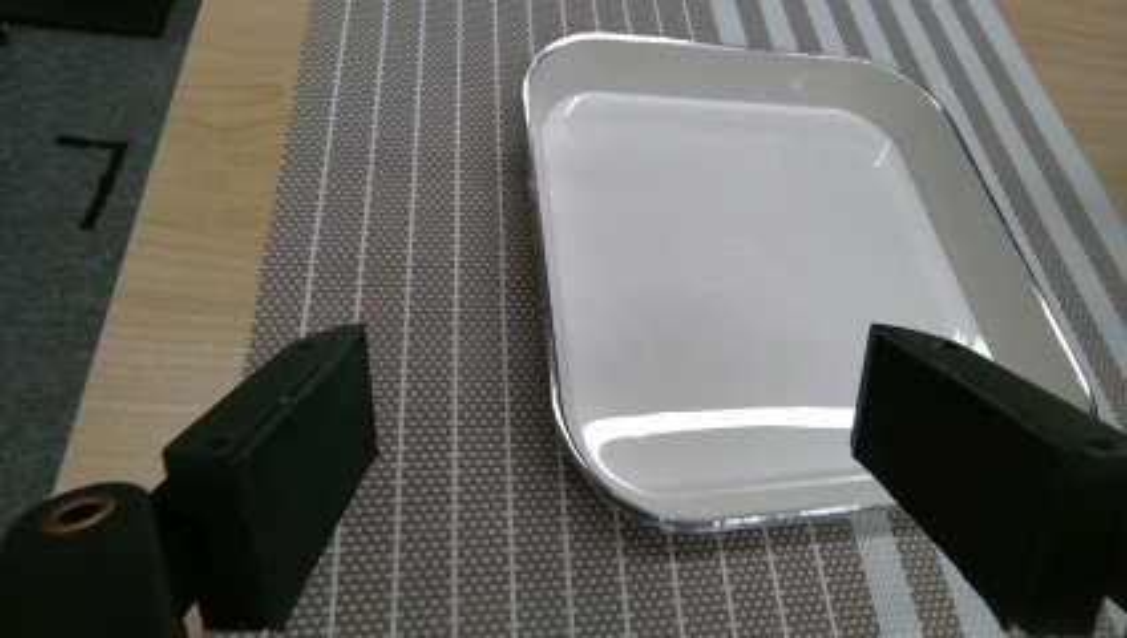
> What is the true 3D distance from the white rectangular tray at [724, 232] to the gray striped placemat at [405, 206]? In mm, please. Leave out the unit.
98
